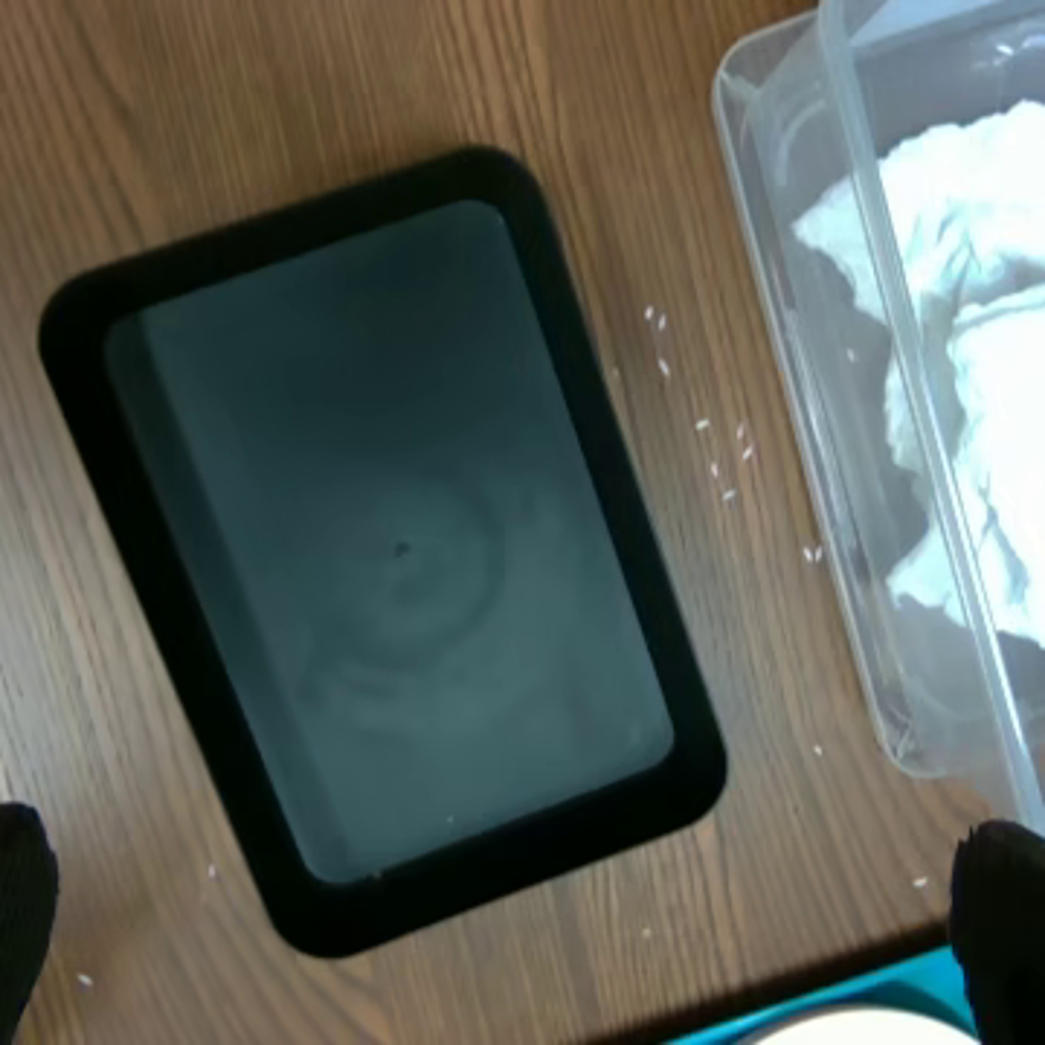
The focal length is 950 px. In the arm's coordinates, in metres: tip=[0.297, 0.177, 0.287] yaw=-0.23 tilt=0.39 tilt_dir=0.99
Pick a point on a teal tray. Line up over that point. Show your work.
Teal tray: at (915, 985)
Where the gripper would land: (402, 541)
Error right in the picture ~ 0.234 m
Error up in the picture ~ -0.204 m
Picture right, in the arm's axes = (cos(yaw), sin(yaw)) = (cos(-0.23), sin(-0.23)) = (0.974, -0.228)
Picture up, in the arm's axes = (-sin(yaw), cos(yaw)) = (0.228, 0.974)
Move = error right * picture right + error up * picture up = 0.234 * (0.974, -0.228) + (-0.204) * (0.228, 0.974) = (0.181, -0.252) m
Goal = tip + move = (0.297, 0.177) + (0.181, -0.252) = (0.478, -0.075) m
Length of the move = sqrt(0.181**2 + (-0.252)**2) = 0.310 m
Lined up before moving (within 0.02 m)? 0.310 >= 0.02, so no
